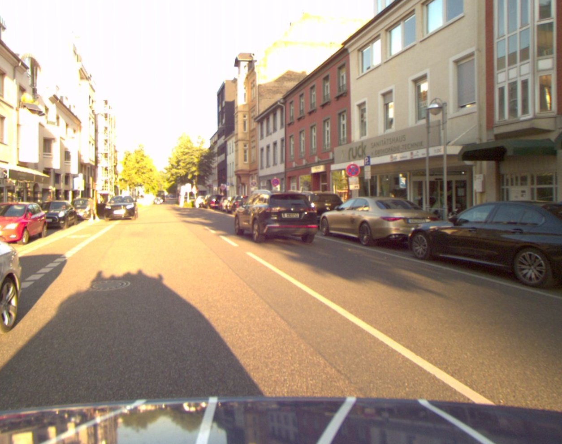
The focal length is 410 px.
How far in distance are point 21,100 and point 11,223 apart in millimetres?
17479

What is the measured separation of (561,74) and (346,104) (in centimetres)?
1288

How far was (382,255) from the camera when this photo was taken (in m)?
11.8

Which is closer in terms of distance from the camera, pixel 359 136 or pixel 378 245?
pixel 378 245

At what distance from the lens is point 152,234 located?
16.2 metres

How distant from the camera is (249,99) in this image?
156 ft

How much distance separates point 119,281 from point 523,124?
38.4ft

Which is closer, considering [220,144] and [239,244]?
[239,244]

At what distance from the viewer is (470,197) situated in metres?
17.6

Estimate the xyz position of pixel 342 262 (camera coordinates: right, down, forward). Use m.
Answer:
(1.34, 0.93, 10.21)

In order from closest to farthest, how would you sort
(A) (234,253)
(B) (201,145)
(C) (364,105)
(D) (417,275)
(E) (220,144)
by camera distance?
1. (D) (417,275)
2. (A) (234,253)
3. (C) (364,105)
4. (B) (201,145)
5. (E) (220,144)

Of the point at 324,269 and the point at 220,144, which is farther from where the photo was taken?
the point at 220,144

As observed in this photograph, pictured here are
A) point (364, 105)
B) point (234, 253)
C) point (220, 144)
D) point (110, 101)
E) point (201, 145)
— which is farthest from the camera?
point (220, 144)

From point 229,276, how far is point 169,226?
1284cm

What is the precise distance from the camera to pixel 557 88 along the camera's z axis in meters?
12.0

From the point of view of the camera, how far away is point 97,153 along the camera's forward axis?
5801cm

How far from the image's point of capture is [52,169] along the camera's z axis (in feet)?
106

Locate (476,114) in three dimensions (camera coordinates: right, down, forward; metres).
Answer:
(6.40, -3.68, 14.87)

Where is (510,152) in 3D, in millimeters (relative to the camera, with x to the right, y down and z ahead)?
(5866, -1871, 11833)

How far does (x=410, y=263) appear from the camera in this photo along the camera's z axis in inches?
418

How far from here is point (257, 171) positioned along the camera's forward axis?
44.6 m

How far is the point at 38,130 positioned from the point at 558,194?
1102 inches

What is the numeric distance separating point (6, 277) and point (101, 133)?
60493mm
